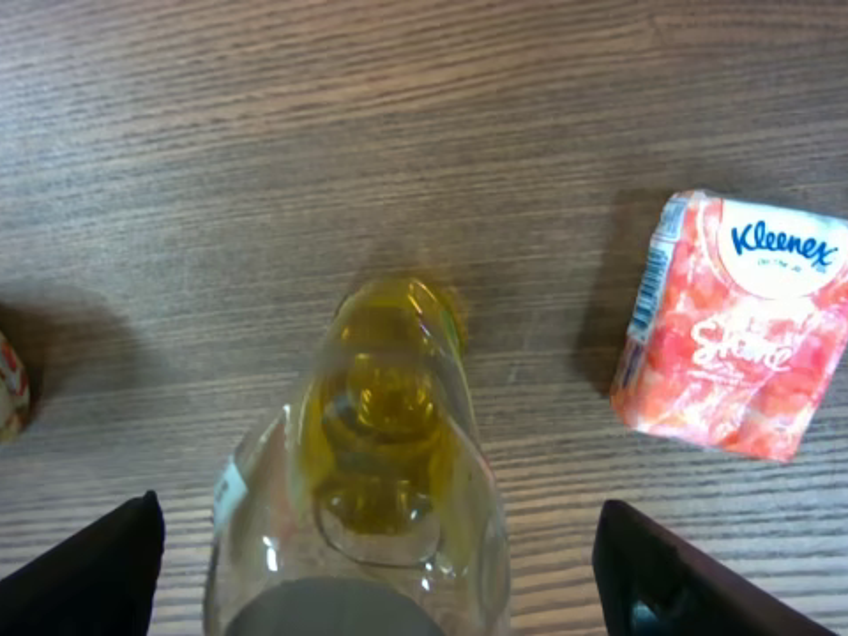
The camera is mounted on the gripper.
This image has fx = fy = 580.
| the orange Kleenex tissue pack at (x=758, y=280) L/R of the jaws | right |
| the orange Kleenex tissue pack distance along gripper axis (m) | 0.078 |
| up-down alignment to the orange Kleenex tissue pack, tool frame (m) | up 0.014 |
